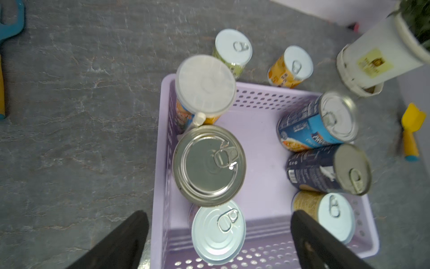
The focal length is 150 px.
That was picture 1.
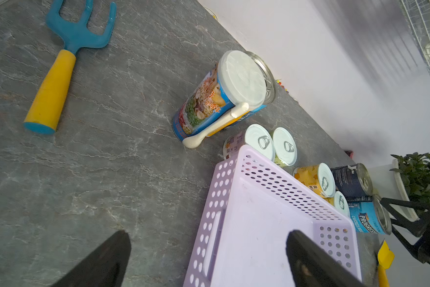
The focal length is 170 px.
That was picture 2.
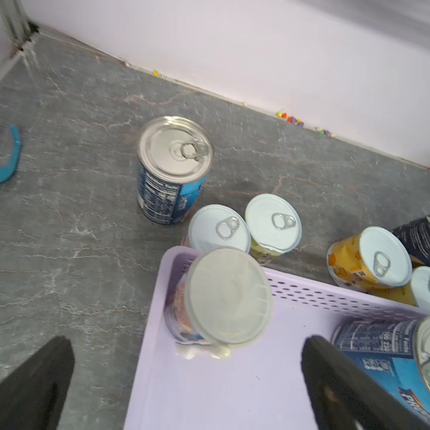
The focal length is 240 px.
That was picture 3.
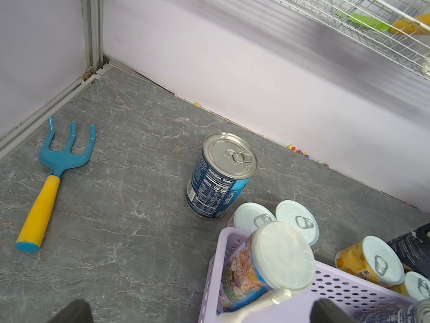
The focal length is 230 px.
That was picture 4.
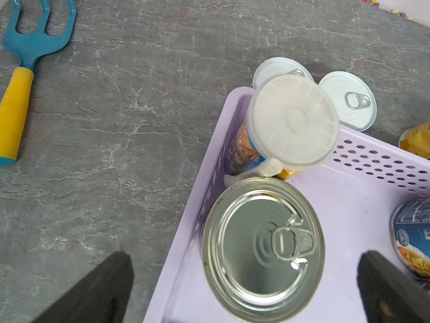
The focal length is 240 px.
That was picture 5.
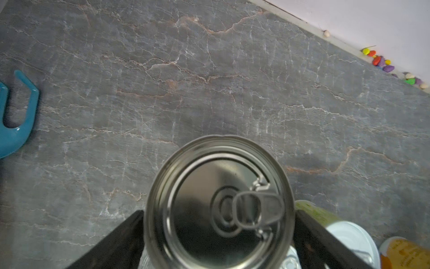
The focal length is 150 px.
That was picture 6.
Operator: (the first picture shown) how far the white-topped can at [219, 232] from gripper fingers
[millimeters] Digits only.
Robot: 131
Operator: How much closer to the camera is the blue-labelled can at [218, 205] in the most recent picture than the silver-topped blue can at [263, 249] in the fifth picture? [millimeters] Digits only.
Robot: 61
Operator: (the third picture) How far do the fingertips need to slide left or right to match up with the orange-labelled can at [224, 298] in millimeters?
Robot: 29 to the right
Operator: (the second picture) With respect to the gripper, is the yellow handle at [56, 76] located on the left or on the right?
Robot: left
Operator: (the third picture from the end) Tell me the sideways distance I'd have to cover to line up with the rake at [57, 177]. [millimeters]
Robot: 206 to the left
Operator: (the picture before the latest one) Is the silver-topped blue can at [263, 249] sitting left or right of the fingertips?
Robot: right
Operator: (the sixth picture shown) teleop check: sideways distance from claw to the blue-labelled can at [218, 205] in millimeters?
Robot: 1 to the right
